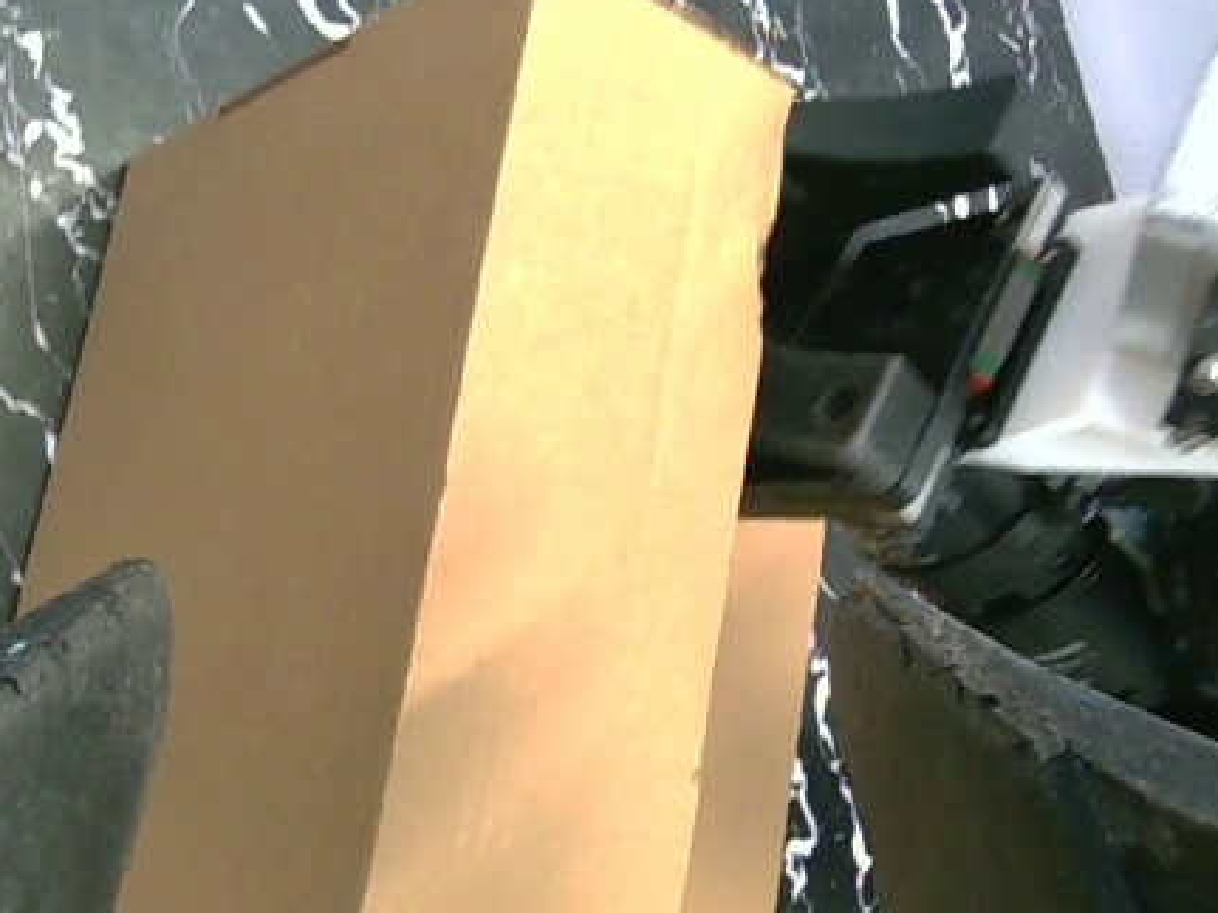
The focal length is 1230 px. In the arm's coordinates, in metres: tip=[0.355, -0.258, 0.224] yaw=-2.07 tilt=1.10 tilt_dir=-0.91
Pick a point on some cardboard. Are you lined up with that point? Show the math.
Cardboard: pixel (408, 416)
Where the gripper would land if it went straight down: (8, 550)
Error right in the image ~ 0.011 m
Error up in the image ~ 0.023 m
Image right, in the arm's axes = (cos(yaw), sin(yaw)) = (cos(-2.07), sin(-2.07)) = (-0.479, -0.878)
Image up, in the arm's axes = (-sin(yaw), cos(yaw)) = (0.878, -0.479)
Move = error right * image right + error up * image up = 0.011 * (-0.479, -0.878) + 0.023 * (0.878, -0.479) = (0.015, -0.021) m
Goal = tip + move = (0.355, -0.258) + (0.015, -0.021) = (0.370, -0.279) m
Distance to move = sqrt(0.015**2 + (-0.021)**2) = 0.026 m
Lined up (within 0.02 m)? 0.026 >= 0.02, so no
